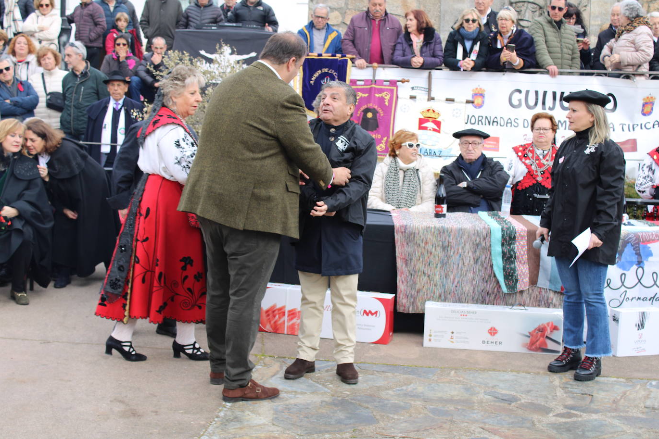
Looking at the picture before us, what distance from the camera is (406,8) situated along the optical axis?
11.3 meters

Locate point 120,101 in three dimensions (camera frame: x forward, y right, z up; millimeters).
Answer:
(7758, -2399, 1350)

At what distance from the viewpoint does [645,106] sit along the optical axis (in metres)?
8.19

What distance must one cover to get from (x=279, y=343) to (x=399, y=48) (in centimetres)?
488

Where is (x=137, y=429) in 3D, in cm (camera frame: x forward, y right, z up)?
(322, -91, -100)

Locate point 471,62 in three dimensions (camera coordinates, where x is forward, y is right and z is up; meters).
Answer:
(8.14, 1.71, 1.89)

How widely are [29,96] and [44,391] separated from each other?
18.7ft

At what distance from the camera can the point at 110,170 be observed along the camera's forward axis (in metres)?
7.36

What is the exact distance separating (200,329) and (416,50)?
4884 millimetres

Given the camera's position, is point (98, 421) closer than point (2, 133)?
Yes

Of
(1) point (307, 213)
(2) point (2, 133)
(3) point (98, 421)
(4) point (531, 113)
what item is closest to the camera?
(3) point (98, 421)

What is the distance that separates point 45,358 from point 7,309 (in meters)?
1.37

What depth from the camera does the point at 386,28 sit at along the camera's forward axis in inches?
341

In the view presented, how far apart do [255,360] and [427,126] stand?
14.9 feet

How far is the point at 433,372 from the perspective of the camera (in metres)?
4.28

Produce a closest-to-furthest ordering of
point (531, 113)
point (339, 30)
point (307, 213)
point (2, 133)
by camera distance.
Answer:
point (307, 213) → point (2, 133) → point (531, 113) → point (339, 30)

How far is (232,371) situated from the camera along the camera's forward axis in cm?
357

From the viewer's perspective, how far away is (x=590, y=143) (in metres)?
4.18

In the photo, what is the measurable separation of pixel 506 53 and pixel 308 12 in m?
4.25

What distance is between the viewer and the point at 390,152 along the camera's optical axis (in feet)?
20.3

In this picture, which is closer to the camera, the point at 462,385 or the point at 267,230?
the point at 267,230

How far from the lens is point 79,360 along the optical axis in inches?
166

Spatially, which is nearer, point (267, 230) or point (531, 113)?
point (267, 230)
